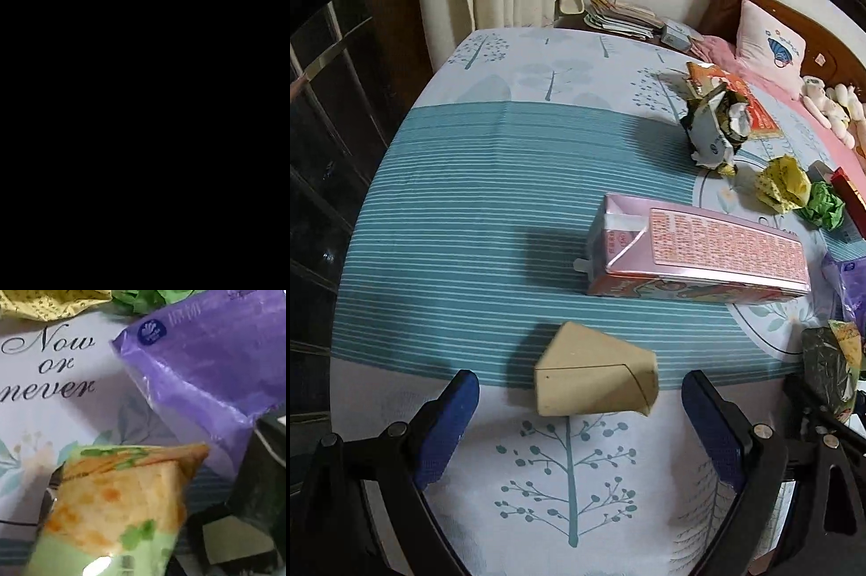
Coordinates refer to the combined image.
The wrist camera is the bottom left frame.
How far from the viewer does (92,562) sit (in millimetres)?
70

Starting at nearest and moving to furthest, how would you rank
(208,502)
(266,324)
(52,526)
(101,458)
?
(52,526)
(101,458)
(266,324)
(208,502)

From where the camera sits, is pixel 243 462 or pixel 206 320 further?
pixel 206 320

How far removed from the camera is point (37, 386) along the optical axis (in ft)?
0.51

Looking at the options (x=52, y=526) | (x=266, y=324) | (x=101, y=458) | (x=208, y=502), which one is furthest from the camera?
(x=208, y=502)

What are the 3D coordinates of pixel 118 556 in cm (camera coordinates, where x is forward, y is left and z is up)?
(7.3, 0.6, -3.2)

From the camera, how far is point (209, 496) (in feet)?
0.47

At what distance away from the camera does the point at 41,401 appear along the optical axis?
0.499ft

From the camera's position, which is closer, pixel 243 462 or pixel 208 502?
pixel 243 462

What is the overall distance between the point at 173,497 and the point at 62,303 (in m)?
0.16

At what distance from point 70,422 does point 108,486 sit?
72mm

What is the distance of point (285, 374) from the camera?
0.13m

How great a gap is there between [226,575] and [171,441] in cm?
7.3

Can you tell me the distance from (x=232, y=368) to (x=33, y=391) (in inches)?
4.07

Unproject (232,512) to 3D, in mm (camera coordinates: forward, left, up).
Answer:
(88, -29, -23)

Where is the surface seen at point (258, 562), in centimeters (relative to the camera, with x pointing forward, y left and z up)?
(8.7, -4.0, -4.0)

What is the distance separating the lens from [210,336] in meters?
0.12

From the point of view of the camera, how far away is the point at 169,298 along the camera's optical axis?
6.87 inches

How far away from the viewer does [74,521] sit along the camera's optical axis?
76mm

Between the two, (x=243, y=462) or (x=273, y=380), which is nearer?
(x=243, y=462)

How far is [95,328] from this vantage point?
0.19 metres

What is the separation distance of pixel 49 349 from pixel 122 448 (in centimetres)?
10.3

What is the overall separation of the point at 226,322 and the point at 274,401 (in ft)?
0.15
